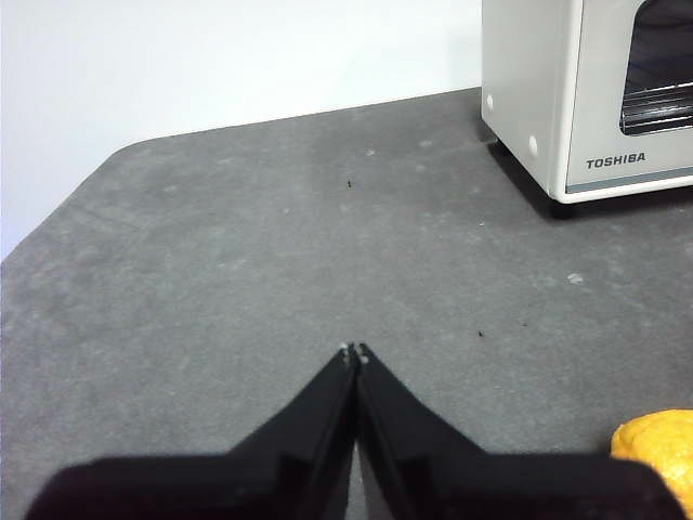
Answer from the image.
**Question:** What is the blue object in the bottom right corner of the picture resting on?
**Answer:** The object in the bottom right corner is yellow rather than blue, and it rests on the dark grey surface.

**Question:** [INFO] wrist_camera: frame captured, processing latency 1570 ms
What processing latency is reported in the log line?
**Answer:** The reported processing latency is 1570 ms.

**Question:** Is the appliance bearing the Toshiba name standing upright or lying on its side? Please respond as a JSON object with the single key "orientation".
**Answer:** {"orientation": "upright"}

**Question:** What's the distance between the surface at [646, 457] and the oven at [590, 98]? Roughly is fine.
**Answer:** About 9 inches.

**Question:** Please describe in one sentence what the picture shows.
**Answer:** The picture shows a dark grey surface against a white background, with part of a light-coloured Toshiba appliance at the upper right, a yellow object at the lower right, and a dark gripper in the foreground.

